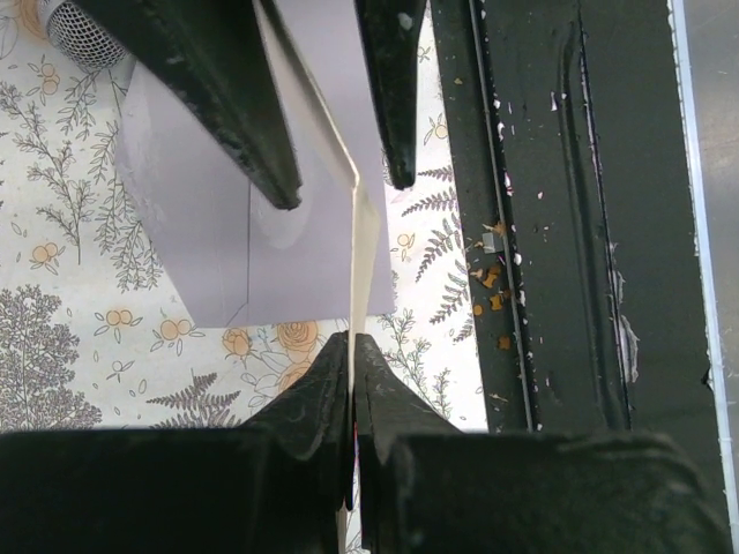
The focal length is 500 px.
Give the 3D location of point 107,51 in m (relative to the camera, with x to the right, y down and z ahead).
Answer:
(-0.149, -0.128, 0.278)

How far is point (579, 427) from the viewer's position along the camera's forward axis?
33.1 cm

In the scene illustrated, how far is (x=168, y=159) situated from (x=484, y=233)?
0.21 meters

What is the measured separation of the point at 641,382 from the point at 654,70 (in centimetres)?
20.2

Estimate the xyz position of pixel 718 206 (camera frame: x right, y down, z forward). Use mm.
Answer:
(229, -47, 327)

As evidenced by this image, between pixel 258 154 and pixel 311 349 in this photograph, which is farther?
pixel 311 349

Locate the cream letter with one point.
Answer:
[358, 242]

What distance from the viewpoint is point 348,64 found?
0.31 metres

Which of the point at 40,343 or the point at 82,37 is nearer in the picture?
the point at 82,37

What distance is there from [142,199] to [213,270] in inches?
2.46

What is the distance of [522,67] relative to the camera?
318mm

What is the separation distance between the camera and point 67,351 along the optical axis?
315mm

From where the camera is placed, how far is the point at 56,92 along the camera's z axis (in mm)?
306

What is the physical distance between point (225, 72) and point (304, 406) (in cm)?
6.0

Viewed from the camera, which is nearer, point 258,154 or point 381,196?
point 258,154

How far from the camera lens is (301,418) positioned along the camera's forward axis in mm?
83

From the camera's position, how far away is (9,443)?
3.3cm

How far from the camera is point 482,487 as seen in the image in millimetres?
31
